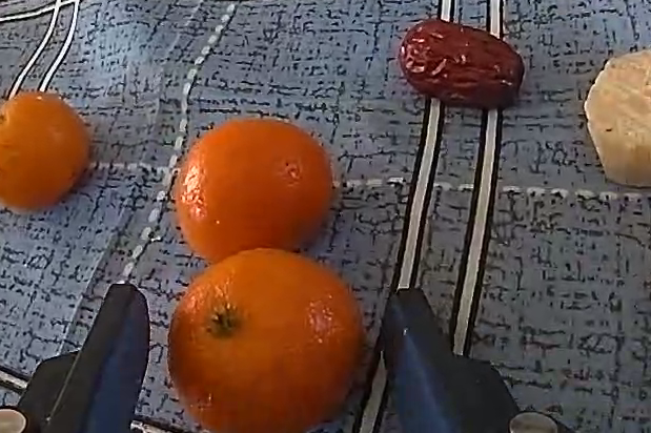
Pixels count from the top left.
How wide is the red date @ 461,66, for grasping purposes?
0.019 m
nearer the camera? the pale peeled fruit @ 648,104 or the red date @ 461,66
the pale peeled fruit
